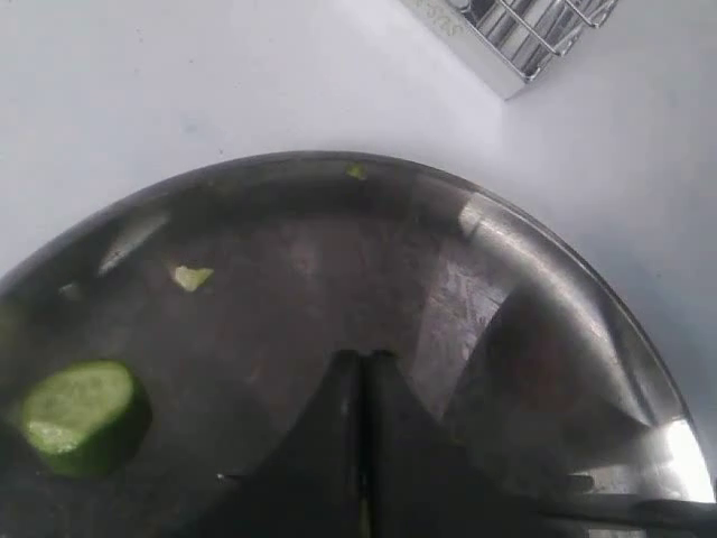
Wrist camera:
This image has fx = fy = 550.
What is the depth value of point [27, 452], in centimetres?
Roughly 13cm.

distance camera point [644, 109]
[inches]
Depth: 11in.

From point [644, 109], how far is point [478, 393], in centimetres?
roughly 19cm

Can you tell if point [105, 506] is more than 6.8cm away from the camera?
Yes

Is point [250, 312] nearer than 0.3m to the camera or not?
Yes

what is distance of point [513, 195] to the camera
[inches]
Maybe 9in.

